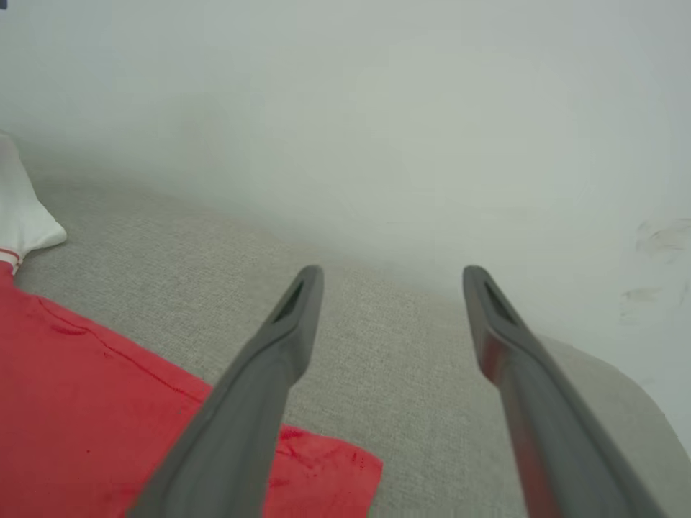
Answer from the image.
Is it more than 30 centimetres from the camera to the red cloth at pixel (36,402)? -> No.
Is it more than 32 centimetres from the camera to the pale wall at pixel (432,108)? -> Yes.
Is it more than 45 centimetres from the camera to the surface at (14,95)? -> Yes.
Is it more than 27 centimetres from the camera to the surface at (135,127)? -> Yes.
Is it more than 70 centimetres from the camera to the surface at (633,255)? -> No.
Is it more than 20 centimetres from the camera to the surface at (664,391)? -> Yes.
